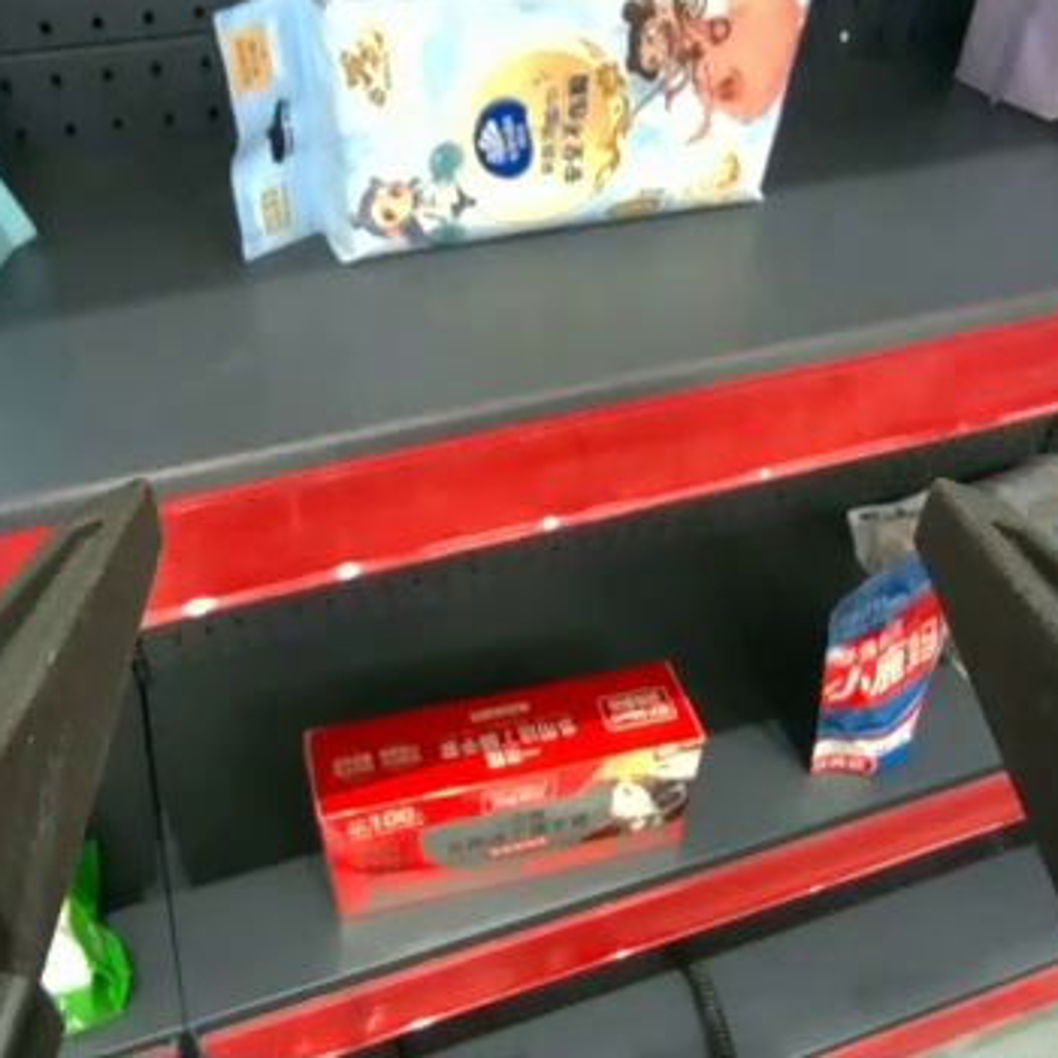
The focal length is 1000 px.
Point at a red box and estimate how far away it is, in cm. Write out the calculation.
Location: (503, 787)
Opposite edges: (319, 826), (706, 740)
Size in pixels = sqrt((706 - 319)**2 + (826 - 740)**2) = 396 px
True size ~ 23.8 cm
Distance = focal length * true size / size in pixels = 1000 * 23.8 / 396 = 60.1 cm
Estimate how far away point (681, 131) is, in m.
0.437
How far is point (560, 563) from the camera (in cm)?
88.9
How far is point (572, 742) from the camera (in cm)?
60.7
